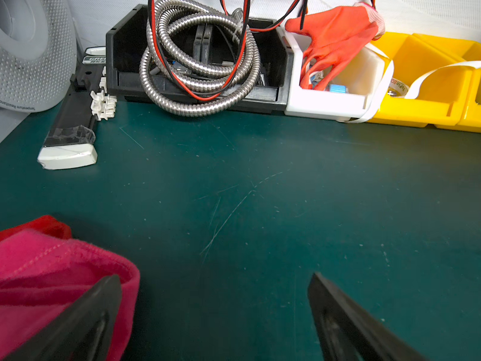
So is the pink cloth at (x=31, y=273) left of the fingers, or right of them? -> left
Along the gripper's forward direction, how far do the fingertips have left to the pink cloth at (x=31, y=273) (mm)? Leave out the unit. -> 18
